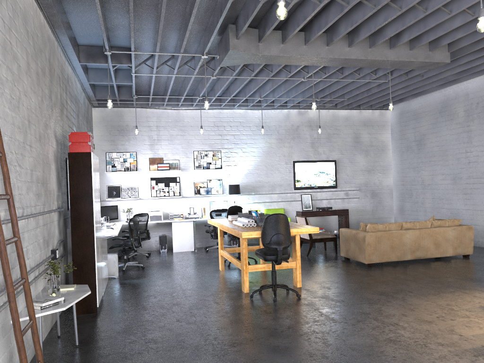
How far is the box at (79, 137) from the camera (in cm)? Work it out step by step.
Edge pixels: (68, 137), (93, 137)
Physical span ≈ 31.7 cm
Apparent span = 93 − 68 = 25 px
Focal length ≈ 420 px
Distance = focal length × physical span ÷ apparent span = 420 × 31.7 ÷ 25 = 532.6 cm
